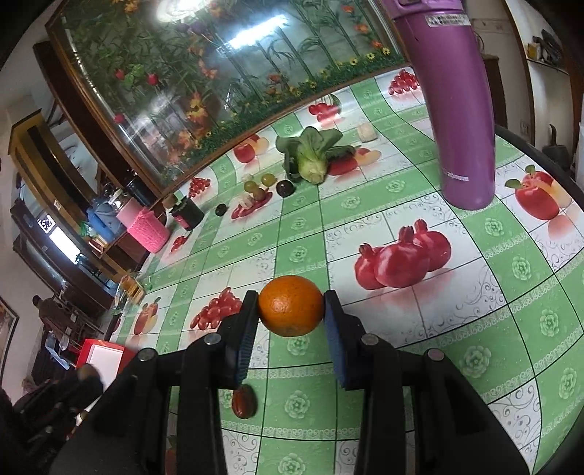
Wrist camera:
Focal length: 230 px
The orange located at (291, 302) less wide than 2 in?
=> Yes
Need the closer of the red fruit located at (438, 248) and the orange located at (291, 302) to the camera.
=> The orange
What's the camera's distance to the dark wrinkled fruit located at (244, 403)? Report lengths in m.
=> 0.136 m
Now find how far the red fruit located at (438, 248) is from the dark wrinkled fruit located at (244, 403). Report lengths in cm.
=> 19.9 cm
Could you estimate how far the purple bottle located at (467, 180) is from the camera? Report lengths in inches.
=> 5.6 in
